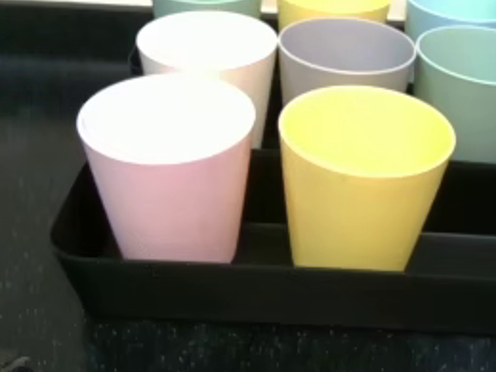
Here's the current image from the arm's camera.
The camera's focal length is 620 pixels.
Prompt: To move the grey cup located at x=342, y=50 toward the frame edge it is already nearest, should the wrist yaw right or left?
Response: left

Prompt: After spinning the image a full circle, would the grey cup located at x=342, y=50 lie right or left of centre?
Response: right

Prompt: Where should a robot be, left or right of the black tray located at x=495, y=285, to pull it away from the side edge of the picture it's nearest?
Response: left

